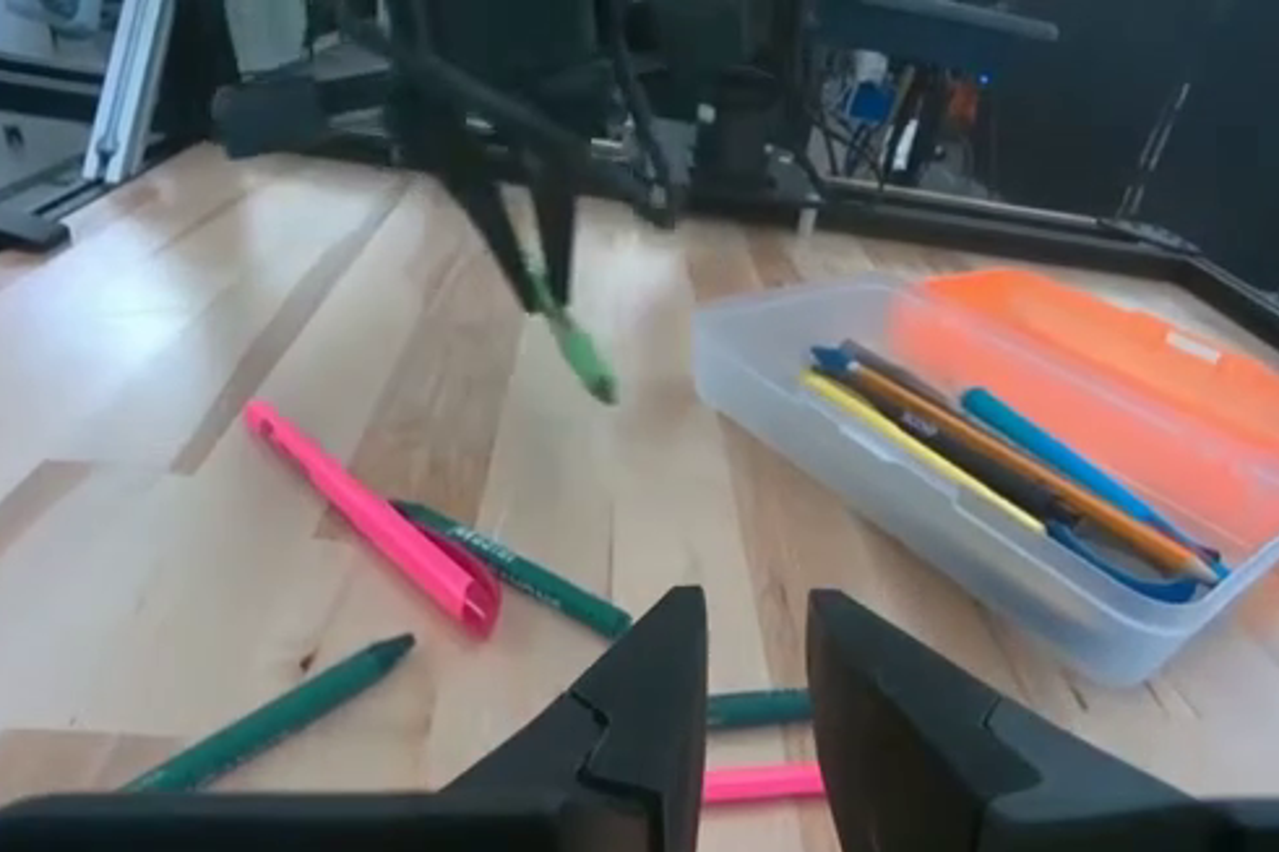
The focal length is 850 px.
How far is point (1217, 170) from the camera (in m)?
3.54
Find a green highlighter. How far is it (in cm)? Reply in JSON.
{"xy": [248, 738], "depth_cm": 18.4}
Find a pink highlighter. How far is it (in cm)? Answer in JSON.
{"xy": [446, 571], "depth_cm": 23.4}
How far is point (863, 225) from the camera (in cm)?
62.8
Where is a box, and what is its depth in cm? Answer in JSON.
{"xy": [1110, 629], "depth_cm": 23.3}
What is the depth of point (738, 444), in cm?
33.9
